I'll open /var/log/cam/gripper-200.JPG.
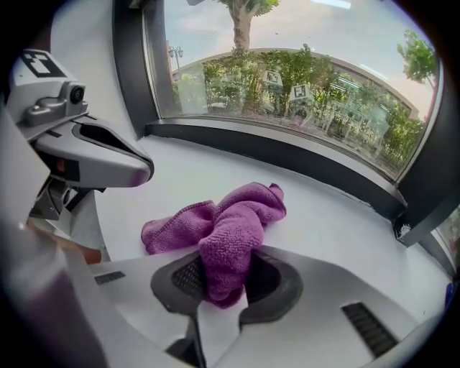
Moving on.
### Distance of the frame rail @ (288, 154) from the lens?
approx. 17.6 cm

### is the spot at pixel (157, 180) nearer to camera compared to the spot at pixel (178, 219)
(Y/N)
N

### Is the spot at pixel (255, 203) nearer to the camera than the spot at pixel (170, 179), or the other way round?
the spot at pixel (255, 203)

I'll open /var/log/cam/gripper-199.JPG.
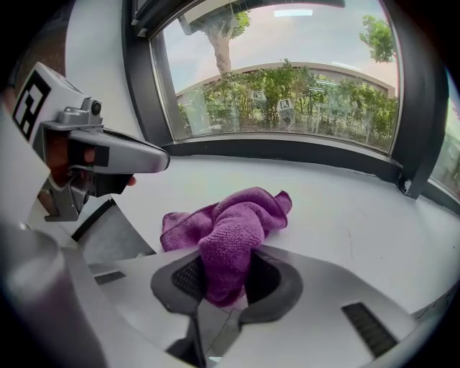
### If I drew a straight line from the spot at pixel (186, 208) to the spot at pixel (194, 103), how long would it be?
approx. 43.6 cm

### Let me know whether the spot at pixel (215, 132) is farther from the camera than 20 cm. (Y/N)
Y

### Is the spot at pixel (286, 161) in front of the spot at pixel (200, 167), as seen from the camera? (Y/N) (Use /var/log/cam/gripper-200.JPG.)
Y

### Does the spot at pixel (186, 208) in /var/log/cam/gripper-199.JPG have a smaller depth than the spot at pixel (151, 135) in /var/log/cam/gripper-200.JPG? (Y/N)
Y

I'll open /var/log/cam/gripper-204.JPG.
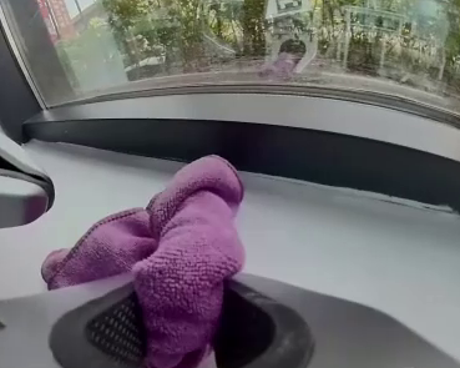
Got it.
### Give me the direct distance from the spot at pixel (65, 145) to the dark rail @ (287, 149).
approx. 37.3 cm

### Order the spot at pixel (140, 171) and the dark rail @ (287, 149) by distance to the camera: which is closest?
the dark rail @ (287, 149)

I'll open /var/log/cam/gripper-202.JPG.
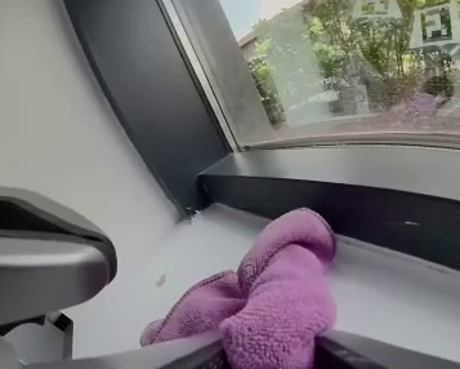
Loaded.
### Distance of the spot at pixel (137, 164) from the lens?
approx. 29.4 cm

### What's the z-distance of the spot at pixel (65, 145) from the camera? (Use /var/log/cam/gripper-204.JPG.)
approx. 26.5 cm

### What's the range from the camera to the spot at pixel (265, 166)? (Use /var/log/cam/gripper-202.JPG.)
approx. 19.7 cm

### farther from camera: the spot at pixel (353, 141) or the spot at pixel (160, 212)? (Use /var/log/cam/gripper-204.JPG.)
the spot at pixel (353, 141)

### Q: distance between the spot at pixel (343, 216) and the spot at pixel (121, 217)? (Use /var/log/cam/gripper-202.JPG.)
approx. 29.5 cm

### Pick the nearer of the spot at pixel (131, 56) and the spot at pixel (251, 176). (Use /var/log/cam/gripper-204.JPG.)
the spot at pixel (251, 176)

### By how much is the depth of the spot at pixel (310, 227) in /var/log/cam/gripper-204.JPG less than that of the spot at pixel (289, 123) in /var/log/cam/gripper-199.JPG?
13.7 cm

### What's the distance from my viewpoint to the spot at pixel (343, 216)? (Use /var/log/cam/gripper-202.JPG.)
approx. 12.1 cm

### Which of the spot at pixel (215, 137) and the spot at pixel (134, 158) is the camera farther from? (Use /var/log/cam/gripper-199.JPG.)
the spot at pixel (215, 137)

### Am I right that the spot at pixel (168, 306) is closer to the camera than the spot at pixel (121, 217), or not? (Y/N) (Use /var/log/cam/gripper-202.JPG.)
Y

